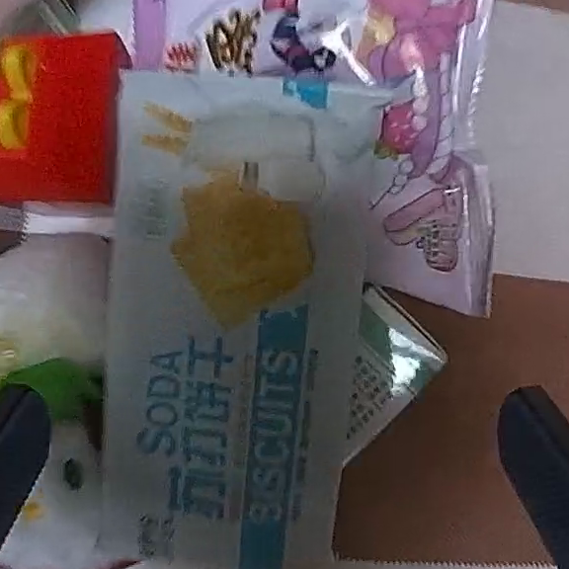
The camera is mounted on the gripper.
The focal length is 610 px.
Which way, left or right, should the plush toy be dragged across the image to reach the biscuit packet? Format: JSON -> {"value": "right"}
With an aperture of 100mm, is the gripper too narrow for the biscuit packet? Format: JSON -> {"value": false}
